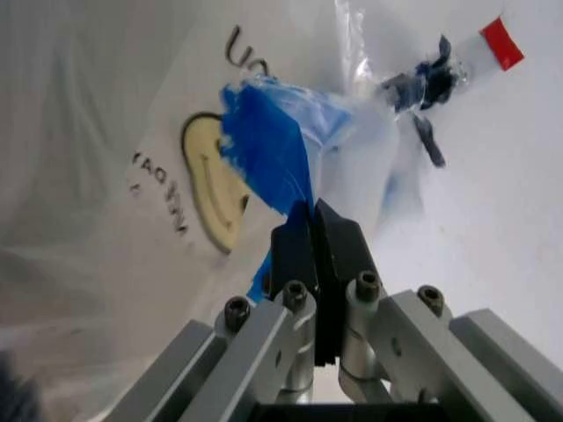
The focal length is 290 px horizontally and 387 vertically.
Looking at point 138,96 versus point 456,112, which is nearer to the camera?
point 456,112

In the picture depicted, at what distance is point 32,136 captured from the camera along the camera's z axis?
1.640 feet

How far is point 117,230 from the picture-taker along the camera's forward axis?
18.41 inches

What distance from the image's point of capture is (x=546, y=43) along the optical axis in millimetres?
333

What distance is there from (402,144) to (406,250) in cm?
9.9

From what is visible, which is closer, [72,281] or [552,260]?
[552,260]

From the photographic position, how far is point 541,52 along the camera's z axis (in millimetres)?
334

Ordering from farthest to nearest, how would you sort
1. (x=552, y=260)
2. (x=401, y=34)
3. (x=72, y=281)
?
(x=72, y=281)
(x=401, y=34)
(x=552, y=260)

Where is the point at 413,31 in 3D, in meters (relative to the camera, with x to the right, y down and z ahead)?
(0.183, -0.184, 0.380)

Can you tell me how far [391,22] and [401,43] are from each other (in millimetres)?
29

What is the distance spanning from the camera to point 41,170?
49.7 centimetres

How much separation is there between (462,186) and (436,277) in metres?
0.088

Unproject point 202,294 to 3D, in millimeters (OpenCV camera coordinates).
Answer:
(-111, 90, 417)

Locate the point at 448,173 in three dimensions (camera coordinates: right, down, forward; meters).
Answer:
(0.209, -0.036, 0.348)

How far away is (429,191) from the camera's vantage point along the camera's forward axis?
35.1 centimetres

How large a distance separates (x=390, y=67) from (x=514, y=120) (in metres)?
0.153

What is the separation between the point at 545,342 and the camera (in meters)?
0.301

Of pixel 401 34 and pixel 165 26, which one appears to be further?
pixel 165 26

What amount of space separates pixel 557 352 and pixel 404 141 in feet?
0.758

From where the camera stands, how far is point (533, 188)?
0.320m

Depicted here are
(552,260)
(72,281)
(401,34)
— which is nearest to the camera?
(552,260)

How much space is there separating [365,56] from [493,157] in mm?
185

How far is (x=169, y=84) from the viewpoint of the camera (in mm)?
490
